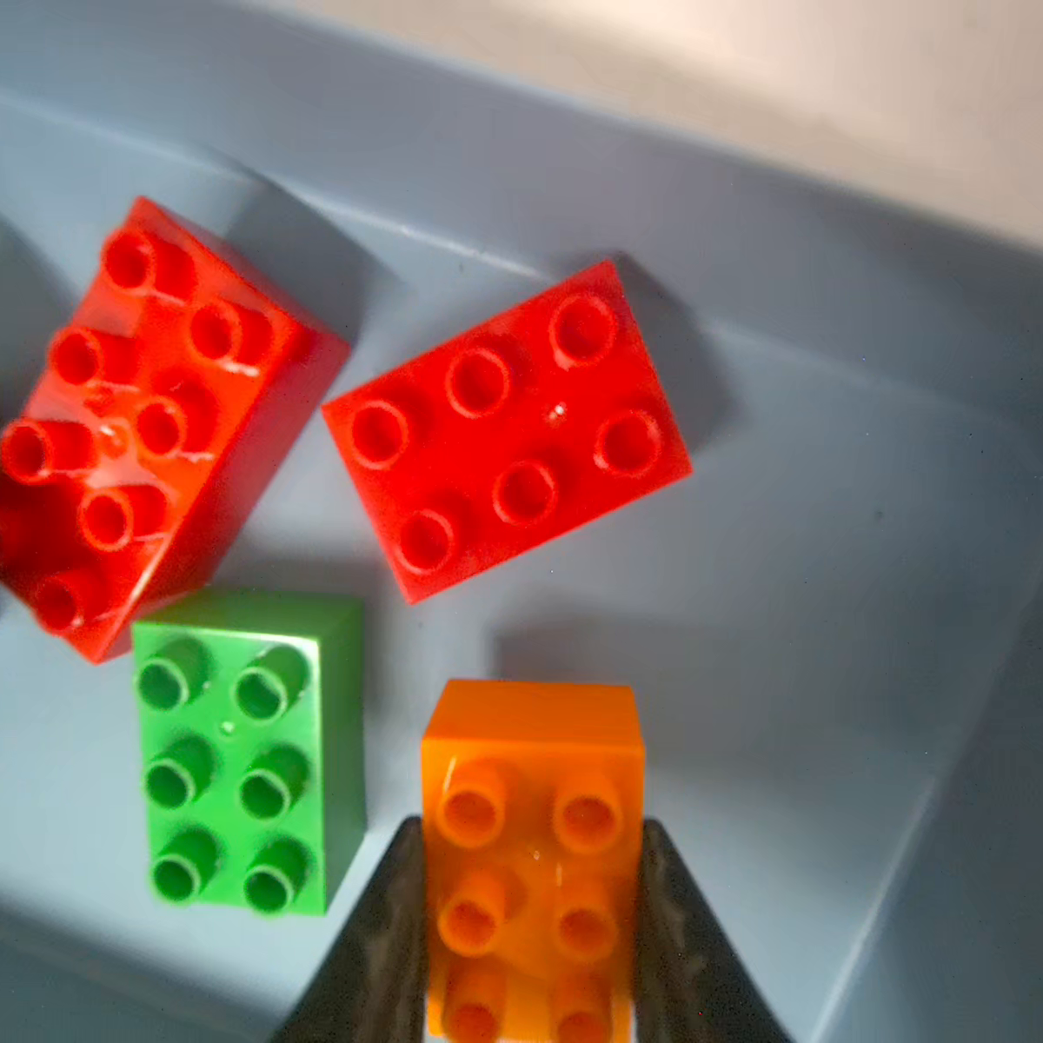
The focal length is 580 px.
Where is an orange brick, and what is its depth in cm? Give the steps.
Location: (532, 754)
Edges: (426, 861), (638, 861)
Apparent span = 638 - 426 = 212 px
True span ≈ 3.0 cm
Depth = focal length * true span / apparent span = 580 * 3.0 / 212 = 8.2 cm
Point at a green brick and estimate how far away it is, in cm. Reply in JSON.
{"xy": [249, 661], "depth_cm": 9.2}
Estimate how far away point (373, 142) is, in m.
0.083
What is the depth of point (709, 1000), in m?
0.063
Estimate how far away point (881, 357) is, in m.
0.095
